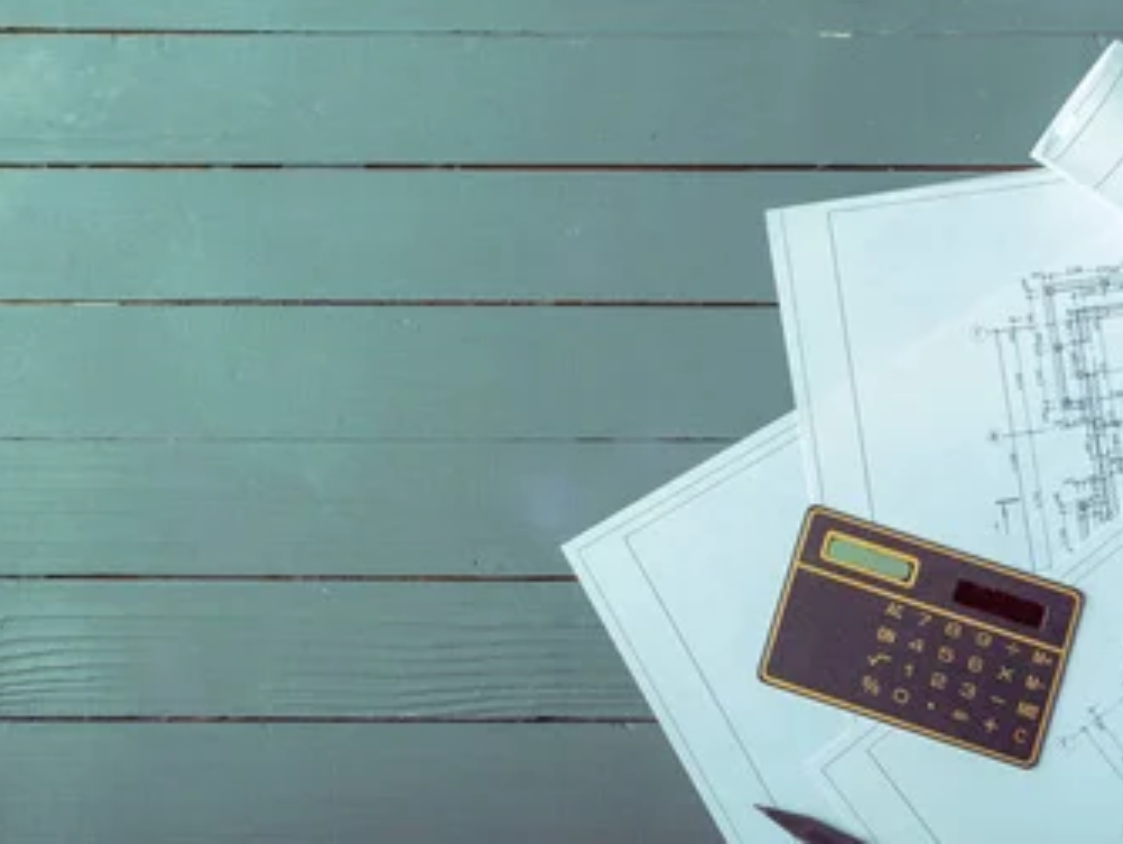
Depth reading at point <267, 630> (cm)?
87.2
the depth at the gold-trimmed calculator located at <922, 637> (cm)?
85.2
I'd like the distance from the camera to point <606, 132>. Use cm.
87.1
distance camera point <643, 159>
Use cm.
87.0
Could you estimate how far point <1007, 277> is from the camera (cm)?
86.1
How far do you reckon point <643, 159> is from the gold-trimmed calculator located at <922, 637> (cm)?
16.4
